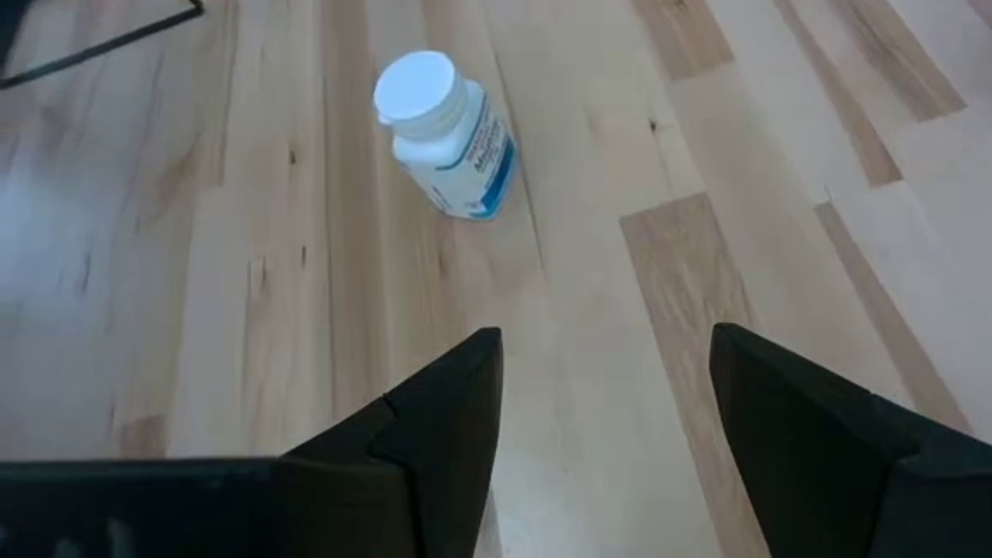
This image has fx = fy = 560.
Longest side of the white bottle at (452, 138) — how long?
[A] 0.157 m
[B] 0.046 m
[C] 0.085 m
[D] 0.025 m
C
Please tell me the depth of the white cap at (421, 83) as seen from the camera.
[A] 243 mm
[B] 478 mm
A
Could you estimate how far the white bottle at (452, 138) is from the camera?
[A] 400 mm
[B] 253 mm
B
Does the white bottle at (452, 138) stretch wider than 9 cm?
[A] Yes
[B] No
B
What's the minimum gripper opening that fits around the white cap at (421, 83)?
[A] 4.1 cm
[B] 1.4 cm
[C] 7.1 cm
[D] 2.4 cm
A
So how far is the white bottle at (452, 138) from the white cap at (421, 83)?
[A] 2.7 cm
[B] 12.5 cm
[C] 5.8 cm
A
